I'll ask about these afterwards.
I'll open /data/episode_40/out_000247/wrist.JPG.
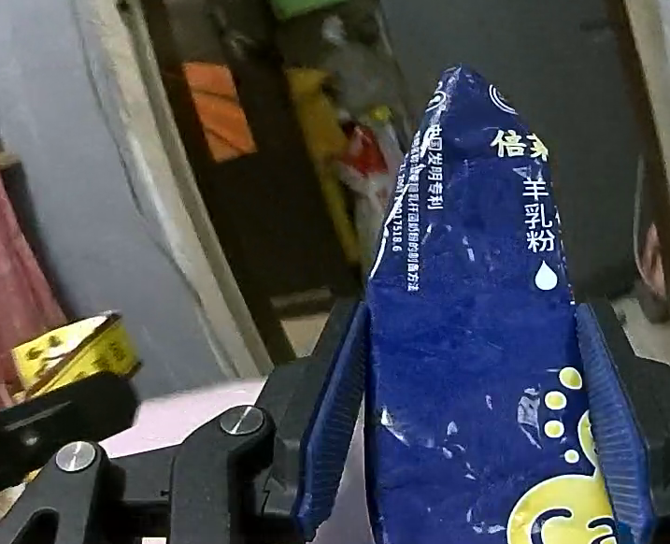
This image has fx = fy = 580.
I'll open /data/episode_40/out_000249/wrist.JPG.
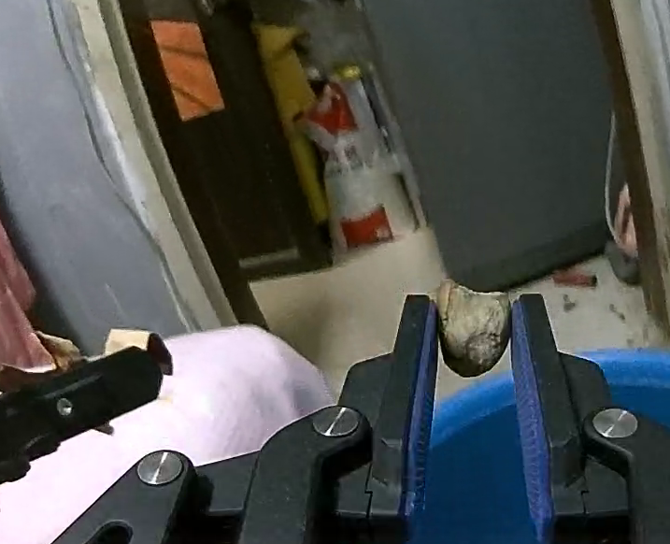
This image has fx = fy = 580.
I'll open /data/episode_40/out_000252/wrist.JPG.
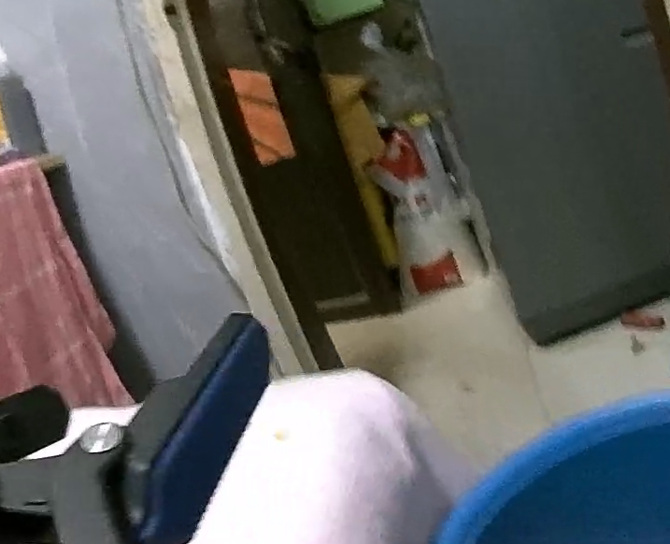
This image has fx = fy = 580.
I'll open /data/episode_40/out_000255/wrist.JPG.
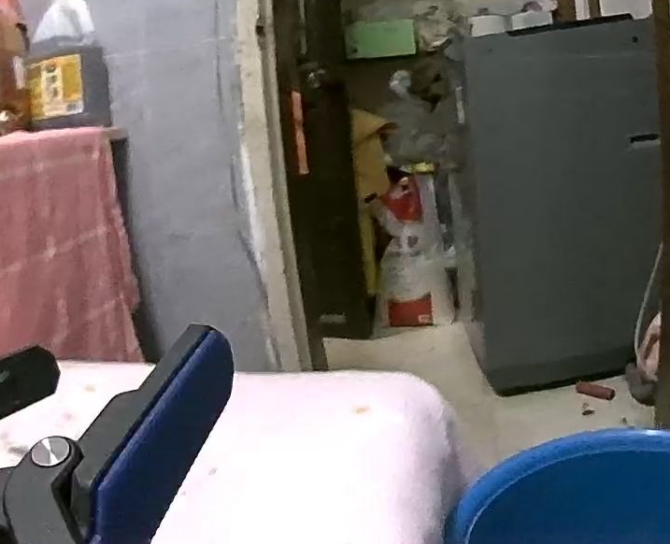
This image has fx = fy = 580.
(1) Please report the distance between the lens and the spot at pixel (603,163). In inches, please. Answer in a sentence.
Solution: It's roughly 44.9 inches from the lens.
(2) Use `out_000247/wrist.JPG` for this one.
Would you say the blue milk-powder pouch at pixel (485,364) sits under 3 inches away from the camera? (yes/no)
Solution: no
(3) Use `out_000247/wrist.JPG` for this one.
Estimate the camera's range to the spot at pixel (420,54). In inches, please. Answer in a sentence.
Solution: That's 39.3 inches.
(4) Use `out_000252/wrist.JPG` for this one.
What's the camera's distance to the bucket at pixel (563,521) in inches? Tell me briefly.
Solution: Estimated at 14.4 inches.
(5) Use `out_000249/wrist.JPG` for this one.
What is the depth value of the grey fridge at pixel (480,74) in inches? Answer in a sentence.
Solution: It's roughly 39.6 inches from the lens.
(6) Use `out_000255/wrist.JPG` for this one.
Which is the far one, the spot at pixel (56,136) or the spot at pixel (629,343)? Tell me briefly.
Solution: Looks like the spot at pixel (629,343).
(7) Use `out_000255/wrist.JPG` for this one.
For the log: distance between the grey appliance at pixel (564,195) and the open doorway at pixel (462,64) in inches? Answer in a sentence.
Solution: My estimate is 14.4 inches.
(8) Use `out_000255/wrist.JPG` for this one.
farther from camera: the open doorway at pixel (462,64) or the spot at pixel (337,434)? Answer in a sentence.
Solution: The farther one is the open doorway at pixel (462,64).
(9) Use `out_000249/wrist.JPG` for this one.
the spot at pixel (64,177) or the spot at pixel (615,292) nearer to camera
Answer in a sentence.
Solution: The spot at pixel (64,177) is the nearer one.
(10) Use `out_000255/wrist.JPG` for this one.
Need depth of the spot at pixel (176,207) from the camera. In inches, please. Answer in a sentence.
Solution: The spot at pixel (176,207) sits about 36.4 inches away.
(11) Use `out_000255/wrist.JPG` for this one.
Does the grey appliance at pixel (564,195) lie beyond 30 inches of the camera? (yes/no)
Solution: yes
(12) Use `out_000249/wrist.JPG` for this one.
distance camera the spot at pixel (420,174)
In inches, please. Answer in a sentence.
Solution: The spot at pixel (420,174) sits about 43.2 inches away.
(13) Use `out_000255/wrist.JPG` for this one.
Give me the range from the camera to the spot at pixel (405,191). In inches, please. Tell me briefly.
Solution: Around 70.2 inches.
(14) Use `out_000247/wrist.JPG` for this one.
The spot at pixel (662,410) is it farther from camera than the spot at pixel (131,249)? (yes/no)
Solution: no
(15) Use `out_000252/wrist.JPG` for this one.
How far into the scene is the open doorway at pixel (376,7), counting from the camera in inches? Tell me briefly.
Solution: Approximately 65.6 inches.
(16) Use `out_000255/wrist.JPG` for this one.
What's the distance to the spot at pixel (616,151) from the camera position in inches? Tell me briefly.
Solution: Depth: 44.5 inches.
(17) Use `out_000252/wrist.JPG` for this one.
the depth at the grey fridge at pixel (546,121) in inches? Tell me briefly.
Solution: Roughly 40.1 inches.
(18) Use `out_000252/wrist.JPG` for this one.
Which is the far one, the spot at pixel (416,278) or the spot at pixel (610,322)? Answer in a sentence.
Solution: The spot at pixel (416,278) sits farther back.
